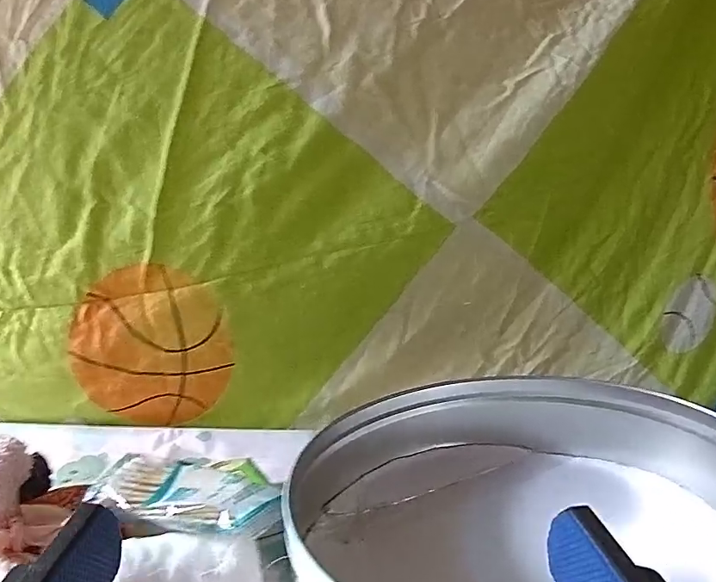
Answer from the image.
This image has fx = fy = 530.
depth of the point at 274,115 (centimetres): 35.7
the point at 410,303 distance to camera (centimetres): 40.5
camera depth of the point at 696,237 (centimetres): 38.7
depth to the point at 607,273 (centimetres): 40.4
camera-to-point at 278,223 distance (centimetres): 37.5
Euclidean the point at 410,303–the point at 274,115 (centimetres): 17.3
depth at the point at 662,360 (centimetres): 40.7
